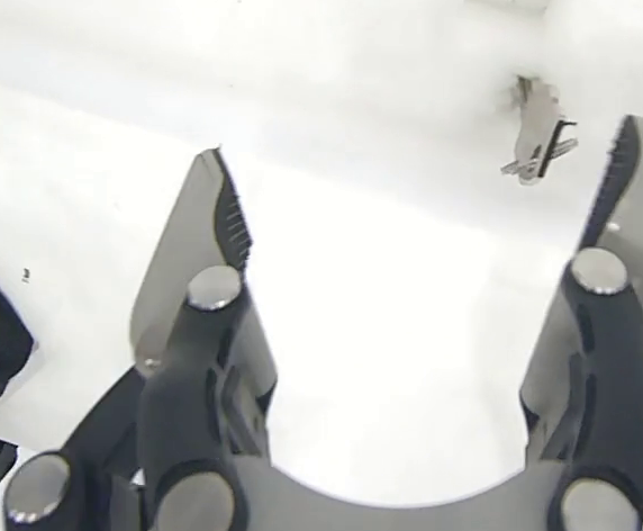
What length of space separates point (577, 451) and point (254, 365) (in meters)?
0.053

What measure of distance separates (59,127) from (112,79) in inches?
2.87

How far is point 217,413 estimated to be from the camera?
8.1cm

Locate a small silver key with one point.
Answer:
(539,133)

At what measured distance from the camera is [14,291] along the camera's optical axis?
336 mm

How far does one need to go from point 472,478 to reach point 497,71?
0.274 metres

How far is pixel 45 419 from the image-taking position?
434 millimetres

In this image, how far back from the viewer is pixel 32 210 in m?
0.283

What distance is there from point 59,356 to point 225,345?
0.317 m

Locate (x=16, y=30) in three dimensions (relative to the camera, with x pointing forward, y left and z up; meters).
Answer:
(0.180, 0.102, 0.077)

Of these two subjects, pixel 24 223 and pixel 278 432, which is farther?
pixel 278 432

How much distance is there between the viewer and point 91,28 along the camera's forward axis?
0.549 ft

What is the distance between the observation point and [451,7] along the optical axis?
0.128m

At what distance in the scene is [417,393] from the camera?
0.296 meters

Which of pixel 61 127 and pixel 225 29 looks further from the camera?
pixel 61 127

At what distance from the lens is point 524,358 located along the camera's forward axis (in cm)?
25.6

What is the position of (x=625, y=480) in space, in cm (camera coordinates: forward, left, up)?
(6.5, -3.6, -2.7)

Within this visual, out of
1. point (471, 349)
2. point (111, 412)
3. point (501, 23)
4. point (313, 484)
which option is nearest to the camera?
point (111, 412)
